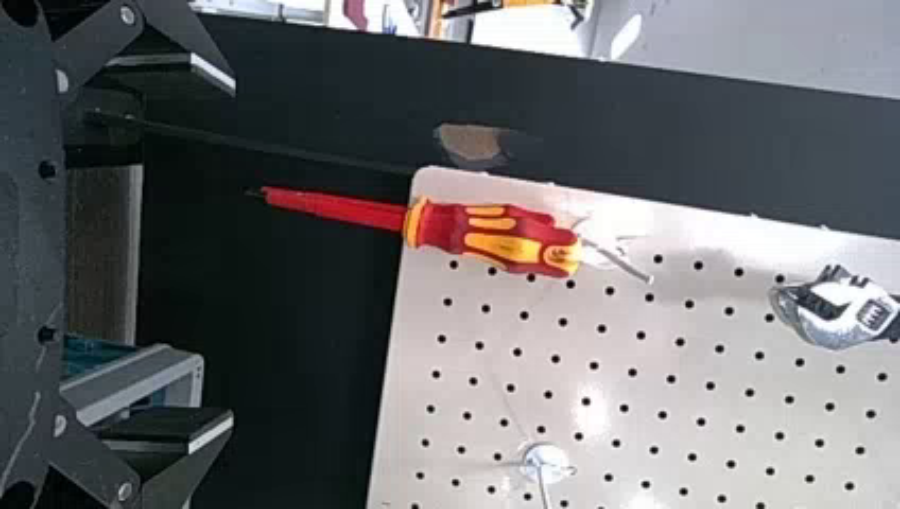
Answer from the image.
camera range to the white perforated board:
13.5in
